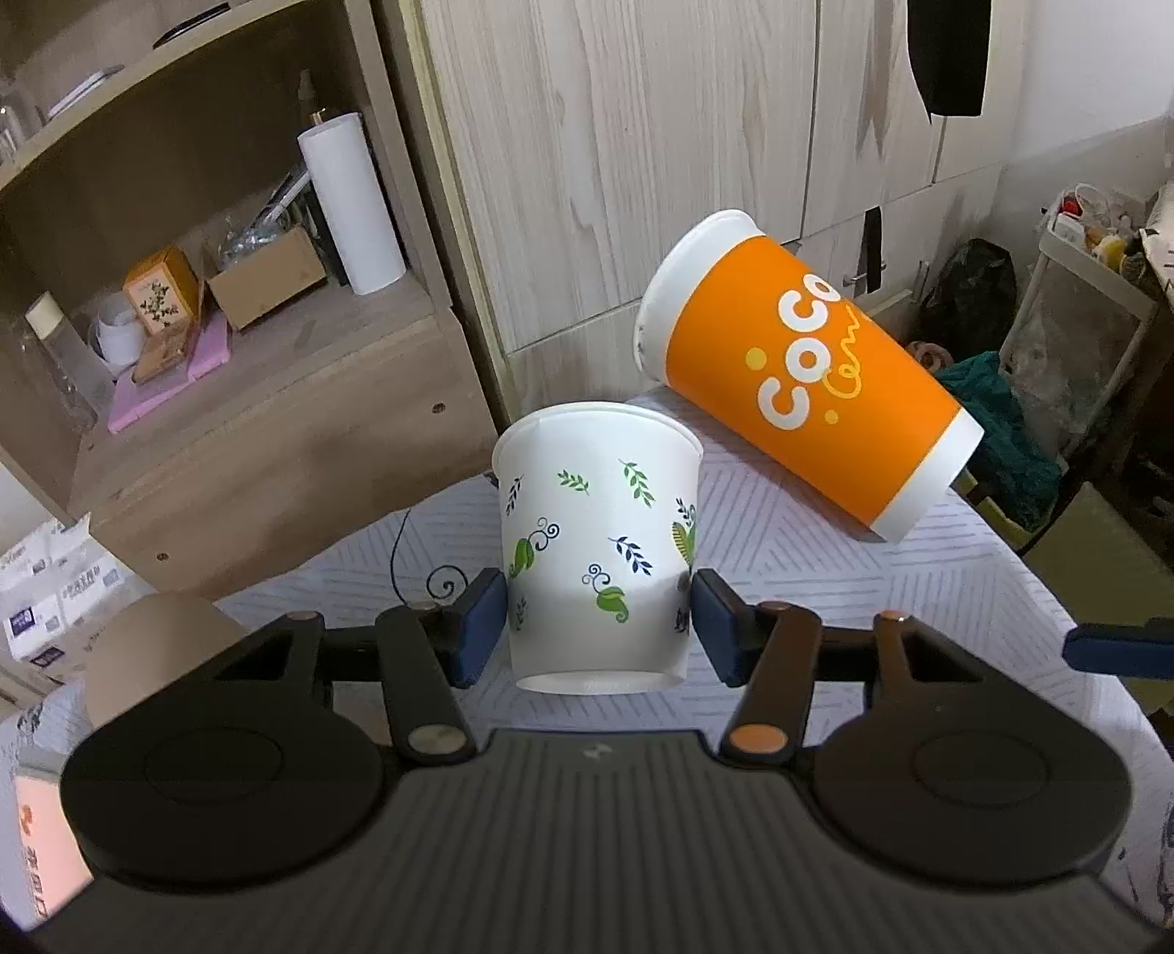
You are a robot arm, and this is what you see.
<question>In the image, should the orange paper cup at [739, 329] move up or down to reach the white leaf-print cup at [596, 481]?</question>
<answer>down</answer>
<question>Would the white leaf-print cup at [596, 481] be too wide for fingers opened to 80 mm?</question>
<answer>no</answer>
